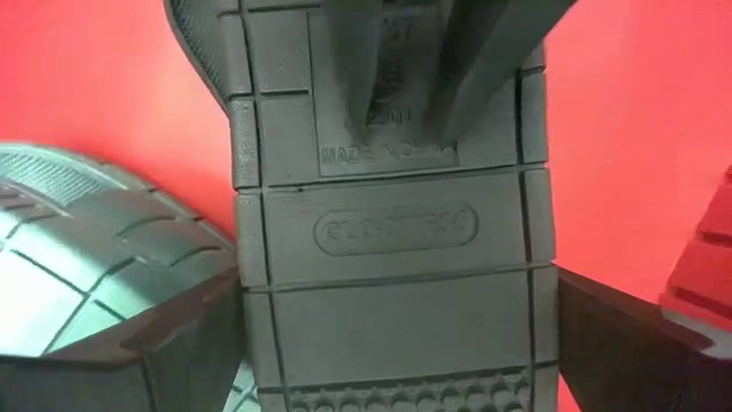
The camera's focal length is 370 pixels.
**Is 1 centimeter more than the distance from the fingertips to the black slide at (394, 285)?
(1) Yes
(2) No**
2

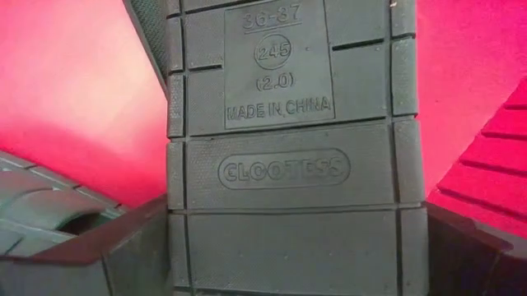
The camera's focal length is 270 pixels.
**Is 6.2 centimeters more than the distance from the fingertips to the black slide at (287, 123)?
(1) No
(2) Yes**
2

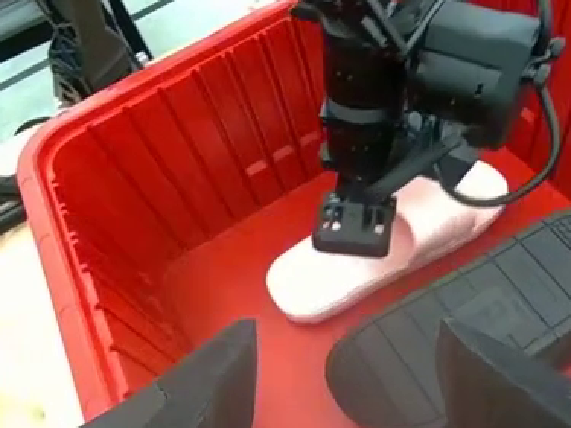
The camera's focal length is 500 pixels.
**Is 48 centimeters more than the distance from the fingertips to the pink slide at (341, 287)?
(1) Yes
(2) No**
1

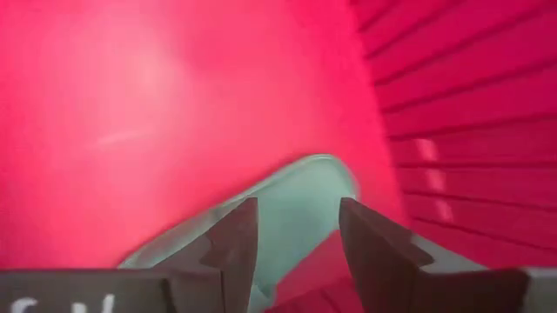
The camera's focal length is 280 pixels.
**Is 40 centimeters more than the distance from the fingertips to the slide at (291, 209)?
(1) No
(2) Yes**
2

